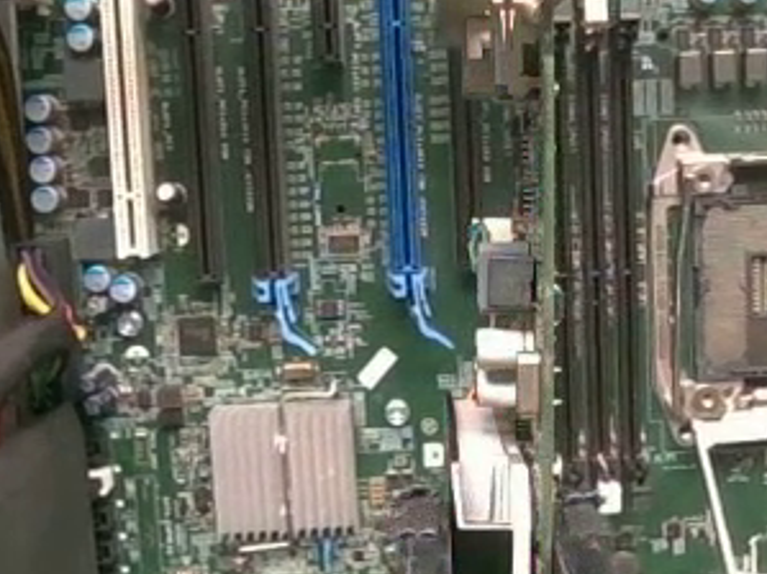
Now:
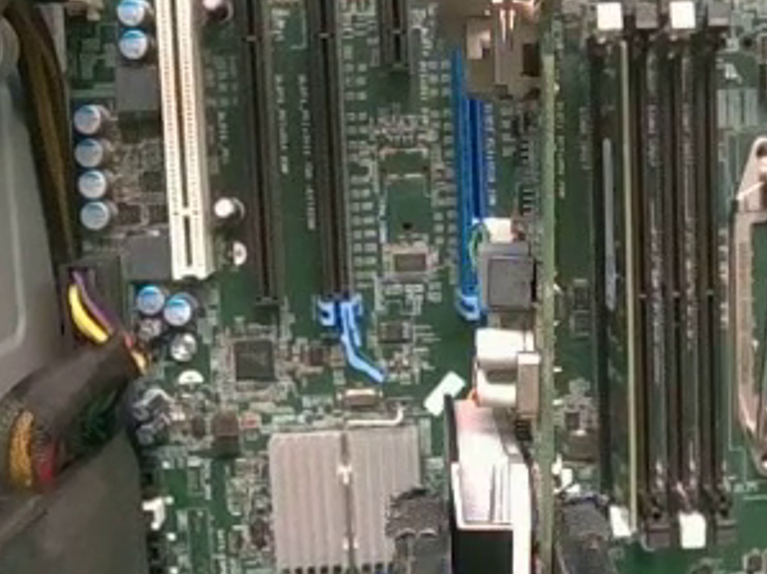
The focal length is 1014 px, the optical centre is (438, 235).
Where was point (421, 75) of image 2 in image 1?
[354, 67]
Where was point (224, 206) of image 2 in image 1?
[166, 190]
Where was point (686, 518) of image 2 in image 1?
[605, 486]
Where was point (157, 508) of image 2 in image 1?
[105, 476]
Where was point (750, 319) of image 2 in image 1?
[666, 297]
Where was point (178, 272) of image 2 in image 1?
[122, 252]
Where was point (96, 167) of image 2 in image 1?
[45, 154]
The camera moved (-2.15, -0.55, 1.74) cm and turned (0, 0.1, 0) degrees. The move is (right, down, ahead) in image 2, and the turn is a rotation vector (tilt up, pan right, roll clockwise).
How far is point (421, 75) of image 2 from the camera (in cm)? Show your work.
Same point in image 1: (354, 67)
Lens distortion: small
With the camera's turn undone = (354, 67) rotated by (0, -0.1, 0) degrees = (352, 67)
Shift in x = 352 - 421 = -69 px
Pixels from centre = 352 - 438 = -86 px
Depth = (focal length * move right - pixels from centre * move ahead) / shift = (1014 * (-2.15) - (-86) * 1.74) / (-69) = (-2180.1 - (-149.64)) / (-69) = -2030.46 / (-69) = 29.4 cm
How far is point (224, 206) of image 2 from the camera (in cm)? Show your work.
Same point in image 1: (166, 190)
Lens distortion: small
With the camera's turn undone = (166, 190) rotated by (0, -0.1, 0) degrees = (164, 190)
Shift in x = 164 - 224 = -60 px
Pixels from centre = 164 - 438 = -274 px
Depth = (focal length * move right - pixels from centre * move ahead) / shift = (1014 * (-2.15) - (-274) * 1.74) / (-60) = (-2180.1 - (-476.76)) / (-60) = -1703.34 / (-60) = 28.4 cm
